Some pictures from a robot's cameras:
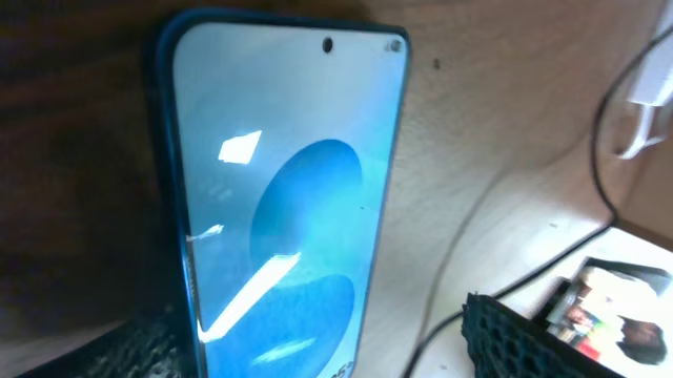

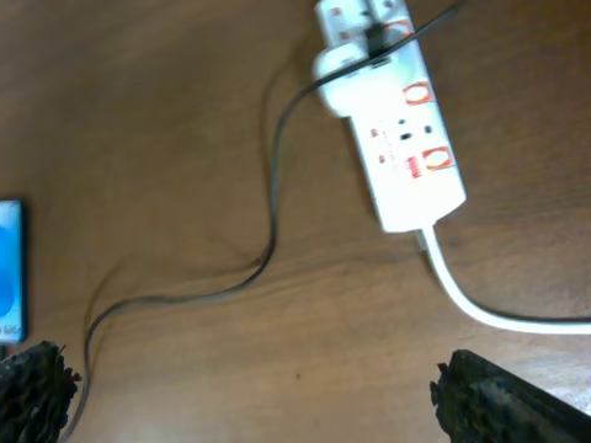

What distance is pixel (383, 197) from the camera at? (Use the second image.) 12.9 inches
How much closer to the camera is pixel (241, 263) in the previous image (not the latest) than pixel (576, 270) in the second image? 9.4 inches
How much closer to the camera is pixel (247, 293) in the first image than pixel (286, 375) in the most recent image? 10.7 inches
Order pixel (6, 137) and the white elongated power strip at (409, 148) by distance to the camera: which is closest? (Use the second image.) The white elongated power strip at (409, 148)
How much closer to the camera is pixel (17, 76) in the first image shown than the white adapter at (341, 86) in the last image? 10.0 inches
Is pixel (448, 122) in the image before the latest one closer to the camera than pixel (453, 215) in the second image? Yep
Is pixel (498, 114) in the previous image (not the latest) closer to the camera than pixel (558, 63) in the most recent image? Yep
